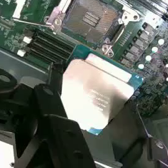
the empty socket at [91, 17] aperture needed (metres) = 0.057
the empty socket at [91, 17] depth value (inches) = 12.0
